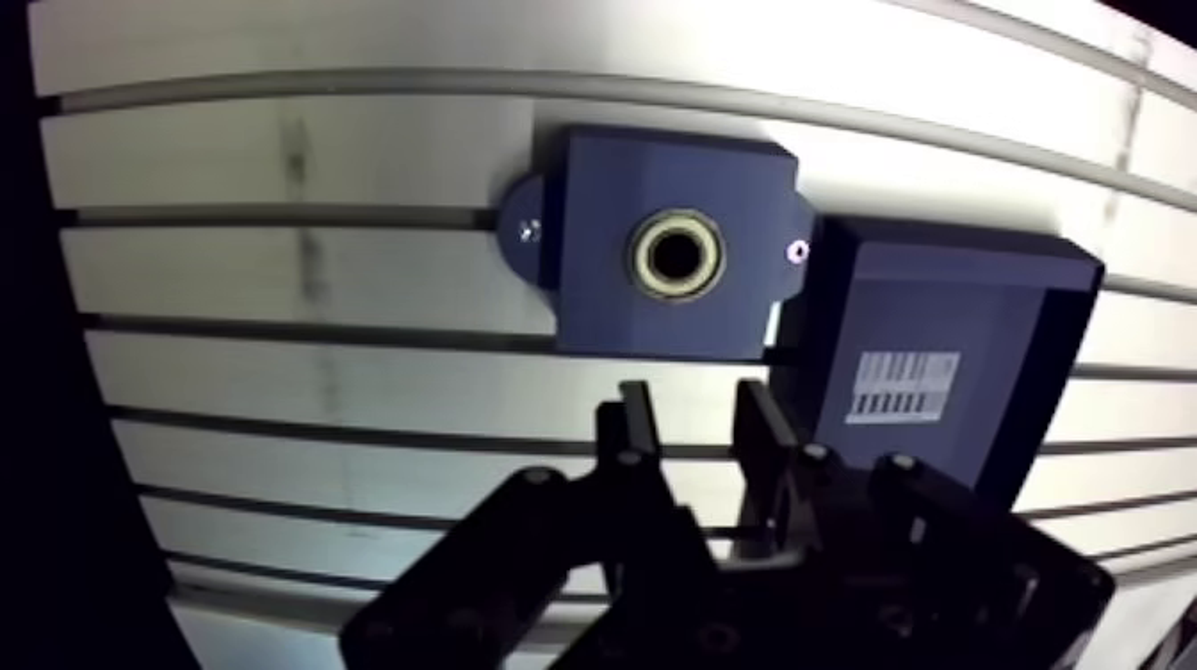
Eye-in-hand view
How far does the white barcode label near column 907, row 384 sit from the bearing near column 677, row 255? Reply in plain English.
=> My estimate is 12.9 cm.
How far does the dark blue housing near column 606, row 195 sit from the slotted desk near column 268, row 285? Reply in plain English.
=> My estimate is 13.8 cm.
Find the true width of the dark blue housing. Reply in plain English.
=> Something like 7.7 cm.
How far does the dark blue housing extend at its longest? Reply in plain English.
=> around 11.2 cm
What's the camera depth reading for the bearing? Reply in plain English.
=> Estimated at 22.3 cm.
